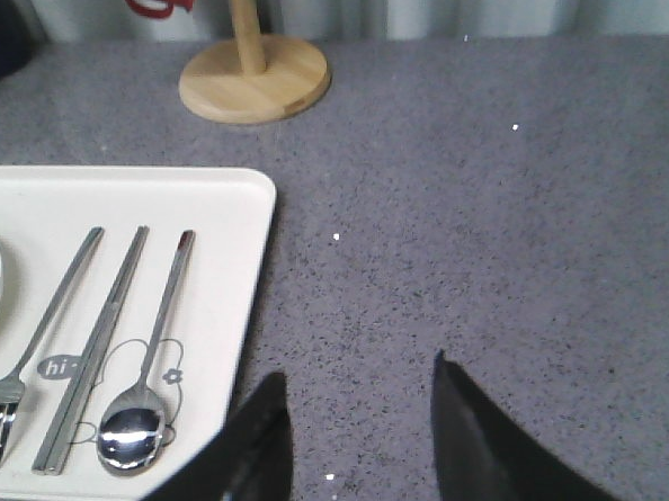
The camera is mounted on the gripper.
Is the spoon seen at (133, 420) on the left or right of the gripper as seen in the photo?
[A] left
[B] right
[A] left
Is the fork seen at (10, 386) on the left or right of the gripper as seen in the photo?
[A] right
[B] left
[B] left
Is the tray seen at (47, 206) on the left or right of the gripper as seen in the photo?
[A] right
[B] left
[B] left
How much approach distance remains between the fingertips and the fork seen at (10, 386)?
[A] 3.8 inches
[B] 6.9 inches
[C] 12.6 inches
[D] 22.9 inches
[B] 6.9 inches
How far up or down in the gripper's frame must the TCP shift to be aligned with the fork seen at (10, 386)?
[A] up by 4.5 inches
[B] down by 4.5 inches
[B] down by 4.5 inches
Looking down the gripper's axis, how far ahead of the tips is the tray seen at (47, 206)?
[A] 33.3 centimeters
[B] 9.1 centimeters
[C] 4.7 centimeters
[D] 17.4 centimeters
[A] 33.3 centimeters
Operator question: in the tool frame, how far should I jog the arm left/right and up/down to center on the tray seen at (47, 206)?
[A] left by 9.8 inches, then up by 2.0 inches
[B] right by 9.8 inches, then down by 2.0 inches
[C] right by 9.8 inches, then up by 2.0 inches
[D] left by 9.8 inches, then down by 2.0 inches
[D] left by 9.8 inches, then down by 2.0 inches
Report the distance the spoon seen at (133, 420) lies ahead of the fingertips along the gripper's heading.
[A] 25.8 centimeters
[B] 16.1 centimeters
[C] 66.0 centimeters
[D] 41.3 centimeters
[B] 16.1 centimeters
